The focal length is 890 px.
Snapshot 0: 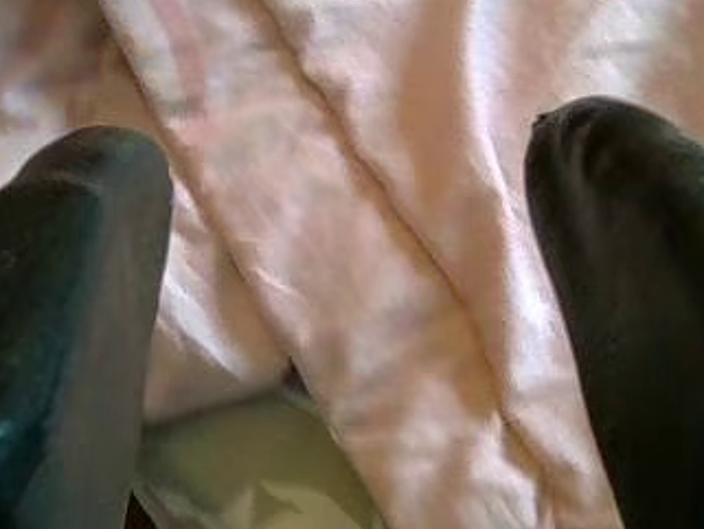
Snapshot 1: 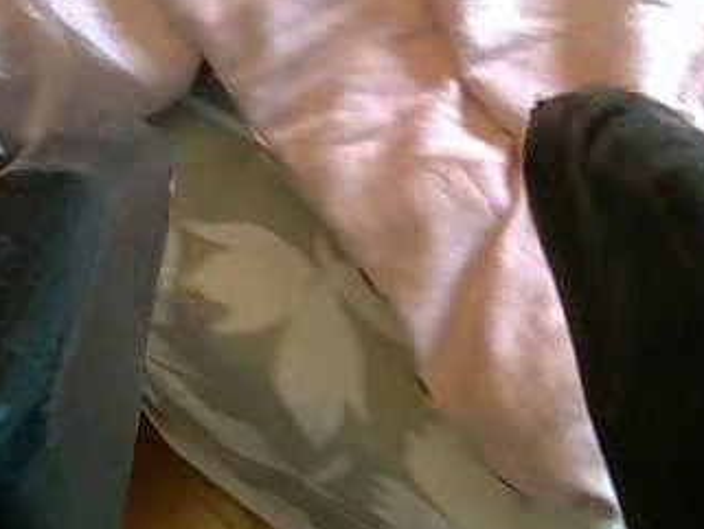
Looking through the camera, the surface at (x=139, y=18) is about 232 millimeters away.
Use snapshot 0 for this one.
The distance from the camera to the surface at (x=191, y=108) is 296 millimeters.
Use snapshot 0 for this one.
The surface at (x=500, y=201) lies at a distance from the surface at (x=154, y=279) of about 195 millimeters.
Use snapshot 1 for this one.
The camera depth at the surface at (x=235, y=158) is 245 millimeters.
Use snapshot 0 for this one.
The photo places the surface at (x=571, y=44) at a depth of 297 millimeters.
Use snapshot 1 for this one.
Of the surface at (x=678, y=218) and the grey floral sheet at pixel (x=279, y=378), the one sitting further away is the grey floral sheet at pixel (x=279, y=378).
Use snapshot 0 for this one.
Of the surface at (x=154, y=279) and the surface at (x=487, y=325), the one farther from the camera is the surface at (x=487, y=325).
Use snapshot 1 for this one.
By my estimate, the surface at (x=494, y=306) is 199 millimeters from the camera.
